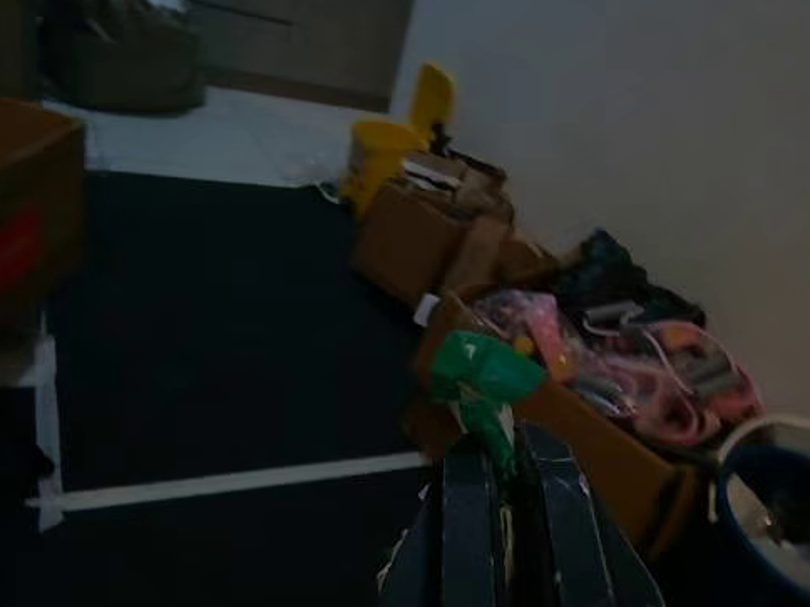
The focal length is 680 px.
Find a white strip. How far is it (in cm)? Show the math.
Pixel: (231, 482)
Edge pixels: (32, 506), (425, 459)
Span in the image = √((425 − 32)² + (506 − 459)²) = 396 px
Physical span ≈ 60.0 cm
Distance = focal length × physical span ÷ span in the image = 680 × 60.0 ÷ 396 = 103.0 cm
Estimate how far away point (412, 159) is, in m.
1.544
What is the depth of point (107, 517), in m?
0.948
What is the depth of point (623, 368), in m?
1.037
